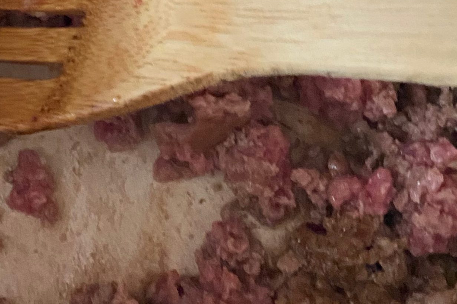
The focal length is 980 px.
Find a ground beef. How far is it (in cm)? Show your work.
Pixel: (32, 187)
Endpoints: (21, 151), (44, 222)
Size in the image = sqrt((44 - 21)^2 + (222 - 151)^2) = 75 px
Actual size: about 2.1 cm
Distance from the camera = focal length * actual size / size in the image = 980 * 2.1 / 75 = 27.4 cm
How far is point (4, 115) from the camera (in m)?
0.255
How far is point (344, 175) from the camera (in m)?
0.267
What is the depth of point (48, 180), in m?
0.277
